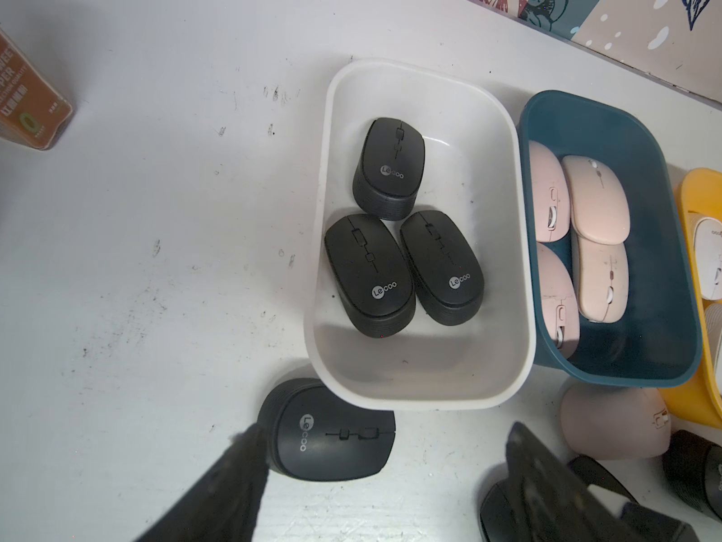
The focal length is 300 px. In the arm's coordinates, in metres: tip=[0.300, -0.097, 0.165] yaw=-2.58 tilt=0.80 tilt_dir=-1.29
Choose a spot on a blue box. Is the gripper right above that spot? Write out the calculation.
Blue box: pixel (657, 263)
Where the gripper would land: (343, 403)
Error right in the image ~ 0.303 m
Error up in the image ~ 0.107 m
Image right, in the arm's axes = (cos(yaw), sin(yaw)) = (cos(-2.58), sin(-2.58)) = (-0.846, -0.533)
Image up, in the arm's axes = (-sin(yaw), cos(yaw)) = (0.533, -0.846)
Move = error right * image right + error up * image up = 0.303 * (-0.846, -0.533) + 0.107 * (0.533, -0.846) = (-0.199, -0.252) m
Target = tip + move = (0.300, -0.097) + (-0.199, -0.252) = (0.101, -0.349) m
Distance to move = sqrt((-0.199)**2 + (-0.252)**2) = 0.321 m
Lined up (within 0.02 m)? 0.321 >= 0.02, so no
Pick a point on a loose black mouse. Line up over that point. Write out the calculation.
Loose black mouse: pixel (328, 436)
Where the gripper would land: (343, 403)
Error right in the image ~ -0.004 m
Error up in the image ~ -0.023 m
Image right, in the arm's axes = (cos(yaw), sin(yaw)) = (cos(-2.58), sin(-2.58)) = (-0.846, -0.533)
Image up, in the arm's axes = (-sin(yaw), cos(yaw)) = (0.533, -0.846)
Move = error right * image right + error up * image up = -0.004 * (-0.846, -0.533) + (-0.023) * (0.533, -0.846) = (-0.009, 0.022) m
Target = tip + move = (0.300, -0.097) + (-0.009, 0.022) = (0.291, -0.075) m
Distance to move = sqrt((-0.009)**2 + 0.022**2) = 0.024 m
Lined up already (within 0.02 m)? 0.024 >= 0.02, so no
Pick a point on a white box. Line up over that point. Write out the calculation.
White box: pixel (322, 187)
Where the gripper would land: (343, 403)
Error right in the image ~ -0.020 m
Error up in the image ~ 0.126 m
Image right, in the arm's axes = (cos(yaw), sin(yaw)) = (cos(-2.58), sin(-2.58)) = (-0.846, -0.533)
Image up, in the arm's axes = (-sin(yaw), cos(yaw)) = (0.533, -0.846)
Move = error right * image right + error up * image up = -0.020 * (-0.846, -0.533) + 0.126 * (0.533, -0.846) = (0.084, -0.096) m
Target = tip + move = (0.300, -0.097) + (0.084, -0.096) = (0.384, -0.193) m
Distance to move = sqrt(0.084**2 + (-0.096)**2) = 0.128 m
Lined up already (within 0.02 m)? 0.128 >= 0.02, so no
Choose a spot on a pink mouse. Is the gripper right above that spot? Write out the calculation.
Pink mouse: pixel (610, 422)
Where the gripper would land: (343, 403)
Error right in the image ~ 0.230 m
Error up in the image ~ -0.024 m
Image right, in the arm's axes = (cos(yaw), sin(yaw)) = (cos(-2.58), sin(-2.58)) = (-0.846, -0.533)
Image up, in the arm's axes = (-sin(yaw), cos(yaw)) = (0.533, -0.846)
Move = error right * image right + error up * image up = 0.230 * (-0.846, -0.533) + (-0.024) * (0.533, -0.846) = (-0.207, -0.102) m
Target = tip + move = (0.300, -0.097) + (-0.207, -0.102) = (0.093, -0.199) m
Distance to move = sqrt((-0.207)**2 + (-0.102)**2) = 0.231 m
Lined up (within 0.02 m)? 0.231 >= 0.02, so no
